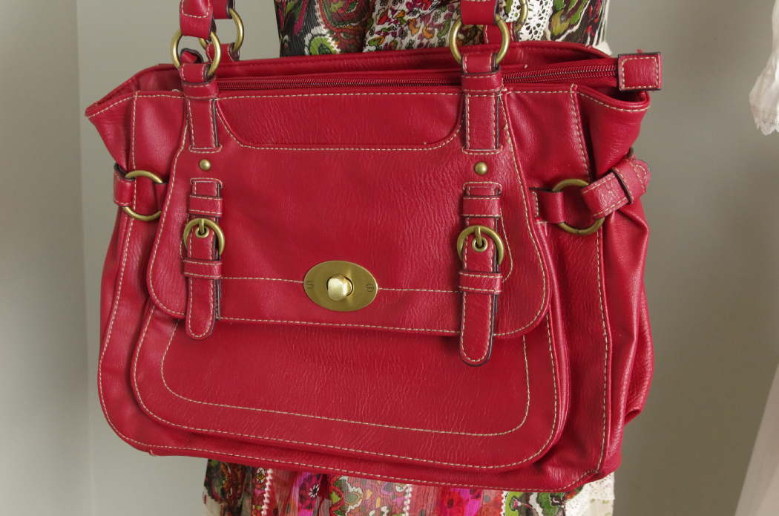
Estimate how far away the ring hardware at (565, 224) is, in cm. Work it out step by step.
Endpoints: (563, 179), (588, 234)
True span ≈ 3.9 cm
Apparent span = √((588 - 563)² + (234 - 179)²) = 60 px
Focal length ≈ 1060 px
Depth = focal length · true span / apparent span = 1060 · 3.9 / 60 = 68.9 cm
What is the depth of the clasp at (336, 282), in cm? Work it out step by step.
Endpoints: (303, 285), (377, 285)
True span ≈ 5.1 cm
Apparent span = 377 - 303 = 74 px
Depth = focal length · true span / apparent span = 1060 · 5.1 / 74 = 73.1 cm
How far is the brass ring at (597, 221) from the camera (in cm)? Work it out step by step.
Endpoints: (578, 178), (578, 235)
True span ≈ 3.6 cm
Apparent span = 235 - 178 = 57 px
Depth = focal length · true span / apparent span = 1060 · 3.6 / 57 = 66.9 cm
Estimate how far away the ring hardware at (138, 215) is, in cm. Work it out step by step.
Endpoints: (143, 170), (143, 221)
True span ≈ 3.8 cm
Apparent span = 221 - 170 = 51 px
Depth = focal length · true span / apparent span = 1060 · 3.8 / 51 = 79.0 cm
